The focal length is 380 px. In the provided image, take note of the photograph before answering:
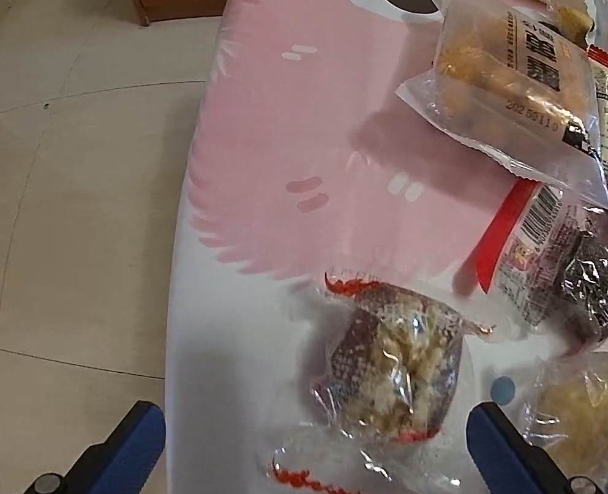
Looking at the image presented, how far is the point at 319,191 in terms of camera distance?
154 mm

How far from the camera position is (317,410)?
0.129m

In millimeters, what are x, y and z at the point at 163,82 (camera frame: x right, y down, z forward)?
(-401, -488, 966)

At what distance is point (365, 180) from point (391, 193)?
1.2cm

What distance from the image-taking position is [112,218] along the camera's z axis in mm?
850

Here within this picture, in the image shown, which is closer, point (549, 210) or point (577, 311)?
point (577, 311)

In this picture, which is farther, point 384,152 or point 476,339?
point 384,152

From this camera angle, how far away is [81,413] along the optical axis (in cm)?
72.4

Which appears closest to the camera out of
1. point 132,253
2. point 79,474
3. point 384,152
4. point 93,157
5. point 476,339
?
point 79,474

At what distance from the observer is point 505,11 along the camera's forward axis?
138mm

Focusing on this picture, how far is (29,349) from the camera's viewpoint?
29.85 inches

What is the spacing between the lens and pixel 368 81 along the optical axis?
17.2cm

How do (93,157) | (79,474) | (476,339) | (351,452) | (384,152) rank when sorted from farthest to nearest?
(93,157) > (384,152) > (476,339) > (351,452) > (79,474)

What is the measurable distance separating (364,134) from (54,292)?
92.8cm

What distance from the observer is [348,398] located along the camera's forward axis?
0.110 metres

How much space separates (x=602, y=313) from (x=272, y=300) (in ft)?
0.473

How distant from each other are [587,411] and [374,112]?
156 mm

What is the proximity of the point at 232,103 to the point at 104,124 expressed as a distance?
3.200 ft

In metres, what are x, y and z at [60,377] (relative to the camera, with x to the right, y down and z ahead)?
(-0.603, 0.297, 0.744)

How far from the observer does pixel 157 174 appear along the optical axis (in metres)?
0.882

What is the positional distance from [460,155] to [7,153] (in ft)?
4.286

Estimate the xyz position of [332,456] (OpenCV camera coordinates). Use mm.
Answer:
(9, 70, 113)

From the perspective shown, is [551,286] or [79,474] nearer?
[79,474]
